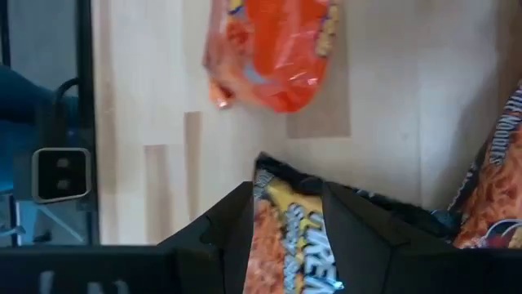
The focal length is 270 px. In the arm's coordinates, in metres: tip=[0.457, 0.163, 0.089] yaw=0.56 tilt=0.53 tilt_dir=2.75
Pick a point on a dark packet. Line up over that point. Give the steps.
Dark packet: pixel (285, 244)
Going straight down, the gripper lands at: (312, 184)
Offset right in the image ≈ -0.015 m
Offset up in the image ≈ -0.037 m
Image right, in the arm's axes = (cos(yaw), sin(yaw)) = (cos(0.56), sin(0.56)) = (0.847, 0.531)
Image up, in the arm's axes = (-sin(yaw), cos(yaw)) = (-0.531, 0.847)
Move = offset right × image right + offset up × image up = -0.015 × (0.847, 0.531) + (-0.037) × (-0.531, 0.847) = (0.007, -0.039) m
Goal = tip + move = (0.457, 0.163) + (0.007, -0.039) = (0.464, 0.124) m
Length of the move = √(0.007² + (-0.039)²) = 0.040 m
Lined up before the move (within 0.02 m)? 0.040 ≥ 0.02, so no
